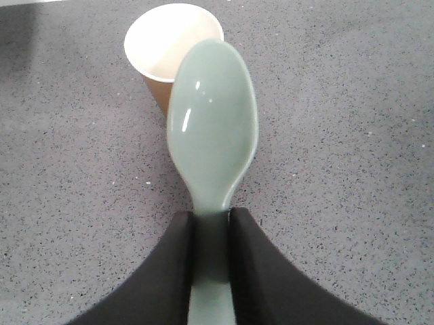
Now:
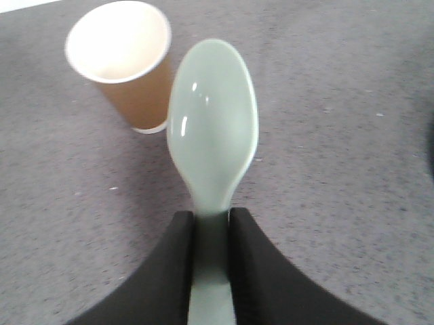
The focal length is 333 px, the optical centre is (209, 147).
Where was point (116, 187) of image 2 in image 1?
[151, 183]
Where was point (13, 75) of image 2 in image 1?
[64, 62]
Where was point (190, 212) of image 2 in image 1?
on the gripper
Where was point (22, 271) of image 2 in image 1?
[53, 250]
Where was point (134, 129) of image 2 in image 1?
hidden
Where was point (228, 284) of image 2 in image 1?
moved
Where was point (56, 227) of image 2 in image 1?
[90, 213]
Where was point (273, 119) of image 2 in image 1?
[311, 135]
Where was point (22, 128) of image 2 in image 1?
[67, 113]
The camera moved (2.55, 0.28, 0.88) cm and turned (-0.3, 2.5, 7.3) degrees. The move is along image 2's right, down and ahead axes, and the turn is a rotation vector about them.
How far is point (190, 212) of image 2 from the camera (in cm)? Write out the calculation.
Same point in image 1: it moves with the camera, so can't triangulate
Depth by eye ≈ 11.3 cm
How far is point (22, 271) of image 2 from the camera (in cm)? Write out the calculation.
Same point in image 1: (53, 250)
Lens distortion: small
With the camera's turn undone = (53, 250) rotated by (0.3, -2.5, -7.3) degrees = (50, 270)
Disparity in x = 50 − 22 = 28 px
Pixels from centre = 50 − 209 = -159 px
Depth = (focal length × move right − pixels from centre × move ahead) / disparity = (333 × 2.55 − (-159) × 0.88) / 28 = (849.15 − (-139.92)) / 28 = 989.07 / 28 = 35.3 cm
